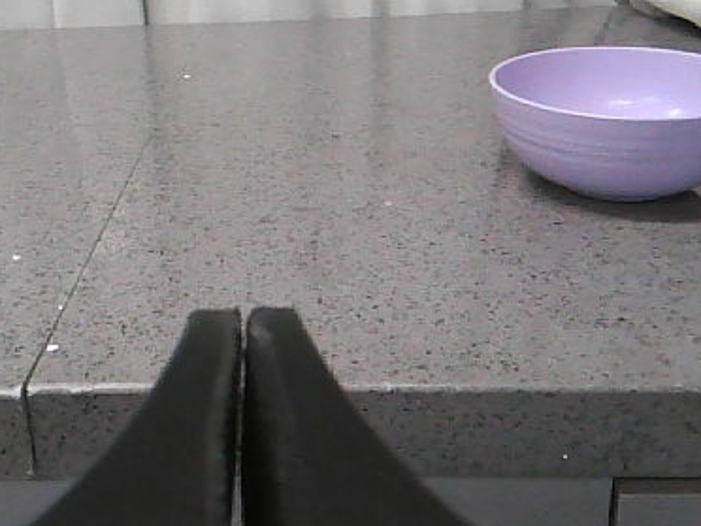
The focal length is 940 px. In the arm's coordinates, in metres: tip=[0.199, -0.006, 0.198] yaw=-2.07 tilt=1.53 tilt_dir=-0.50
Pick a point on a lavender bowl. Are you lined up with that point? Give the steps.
Lavender bowl: at (620, 125)
Where the gripper would land, going straight down: (247, 379)
Error right in the picture ≈ 0.176 m
Error up in the picture ≈ 0.299 m
Picture right, in the arm's axes = (cos(yaw), sin(yaw)) = (cos(-2.07), sin(-2.07)) = (-0.479, -0.878)
Picture up, in the arm's axes = (-sin(yaw), cos(yaw)) = (0.878, -0.479)
Move = error right × picture right + error up × picture up = 0.176 × (-0.479, -0.878) + 0.299 × (0.878, -0.479) = (0.178, -0.298) m
New position = tip + move = (0.199, -0.006) + (0.178, -0.298) = (0.377, -0.304) m
Length of the move = √(0.178² + (-0.298)²) = 0.347 m
Lined up (within 0.02 m)? 0.347 ≥ 0.02, so no
